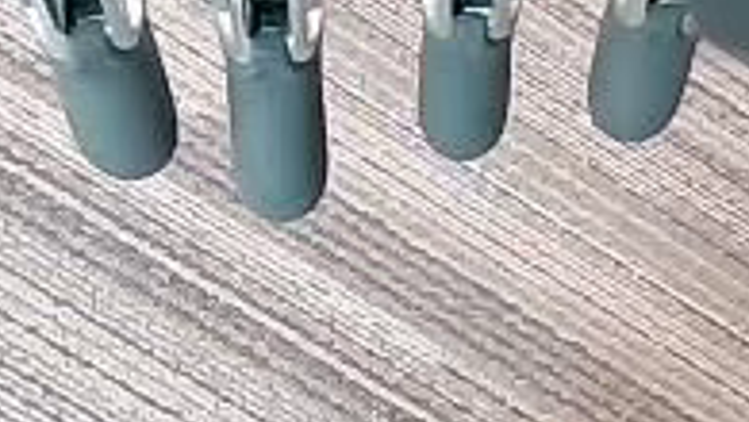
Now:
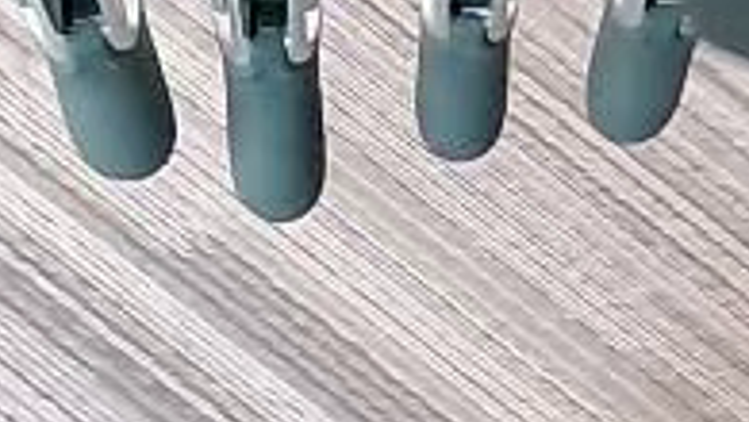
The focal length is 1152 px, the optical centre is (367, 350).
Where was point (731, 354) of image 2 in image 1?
out of view
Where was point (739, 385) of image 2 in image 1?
out of view
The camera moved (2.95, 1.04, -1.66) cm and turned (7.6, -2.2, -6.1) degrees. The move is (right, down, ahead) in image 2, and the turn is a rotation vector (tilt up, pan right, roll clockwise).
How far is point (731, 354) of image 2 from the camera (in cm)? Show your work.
Match in image 1: out of view, so can't triangulate
Estimated depth ≈ 51.5 cm
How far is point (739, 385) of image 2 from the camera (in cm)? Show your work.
Match in image 1: out of view, so can't triangulate
Estimated depth ≈ 51.0 cm
